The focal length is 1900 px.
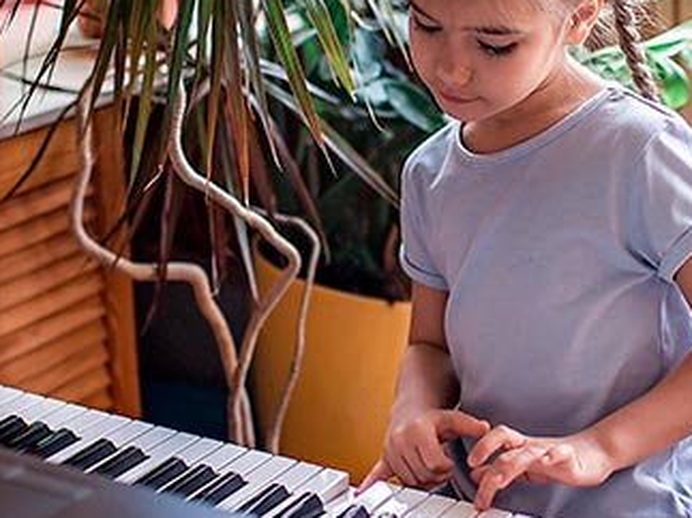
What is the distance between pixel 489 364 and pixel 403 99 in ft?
2.32

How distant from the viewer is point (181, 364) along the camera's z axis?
2.87m

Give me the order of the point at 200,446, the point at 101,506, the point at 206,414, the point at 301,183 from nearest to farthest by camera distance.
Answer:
1. the point at 101,506
2. the point at 200,446
3. the point at 301,183
4. the point at 206,414

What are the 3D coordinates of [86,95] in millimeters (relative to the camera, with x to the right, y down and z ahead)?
(-293, -186, 2177)

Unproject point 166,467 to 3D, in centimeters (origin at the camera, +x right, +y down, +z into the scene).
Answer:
(-13, 15, 136)

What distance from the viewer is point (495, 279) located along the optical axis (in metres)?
1.60

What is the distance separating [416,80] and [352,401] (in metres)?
0.42

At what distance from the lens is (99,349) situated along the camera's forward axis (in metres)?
2.46

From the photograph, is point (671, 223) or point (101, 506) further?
point (671, 223)

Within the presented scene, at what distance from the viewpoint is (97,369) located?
2.46 meters

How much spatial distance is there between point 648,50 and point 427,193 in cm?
58

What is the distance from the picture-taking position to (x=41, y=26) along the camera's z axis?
2.56 metres

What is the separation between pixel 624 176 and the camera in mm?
1544

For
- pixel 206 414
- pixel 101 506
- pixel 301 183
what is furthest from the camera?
pixel 206 414

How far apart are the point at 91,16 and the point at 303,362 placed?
1.71 ft

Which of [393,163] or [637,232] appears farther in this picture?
[393,163]

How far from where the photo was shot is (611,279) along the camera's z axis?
61.6 inches

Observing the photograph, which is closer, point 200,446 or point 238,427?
point 200,446

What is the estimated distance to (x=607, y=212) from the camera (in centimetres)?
155

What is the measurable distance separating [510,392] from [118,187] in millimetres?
908

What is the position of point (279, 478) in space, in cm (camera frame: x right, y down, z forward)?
(-5, 15, 134)

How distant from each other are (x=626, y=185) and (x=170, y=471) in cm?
45

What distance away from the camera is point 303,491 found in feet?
4.31
